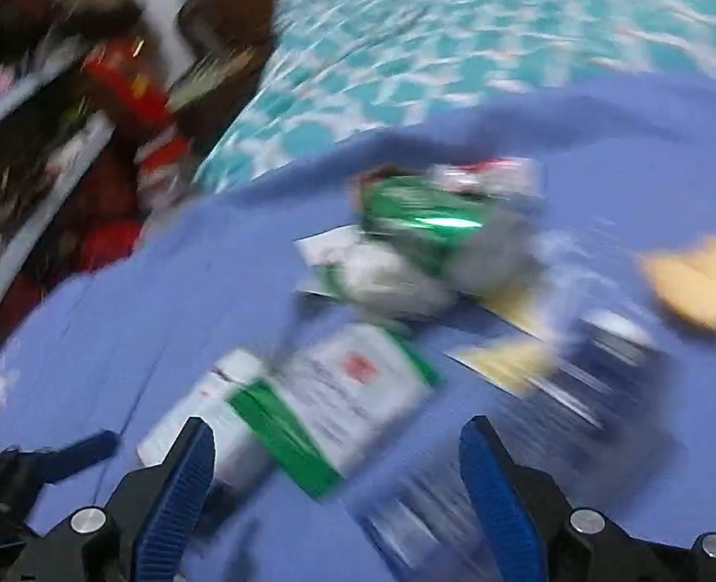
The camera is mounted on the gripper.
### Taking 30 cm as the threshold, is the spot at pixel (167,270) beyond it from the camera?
Yes

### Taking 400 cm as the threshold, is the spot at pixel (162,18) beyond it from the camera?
No

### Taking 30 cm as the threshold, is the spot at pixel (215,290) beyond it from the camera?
Yes

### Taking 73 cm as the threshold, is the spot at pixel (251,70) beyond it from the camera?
Yes

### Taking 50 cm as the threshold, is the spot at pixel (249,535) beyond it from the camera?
No

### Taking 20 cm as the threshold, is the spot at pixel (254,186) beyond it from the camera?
Yes

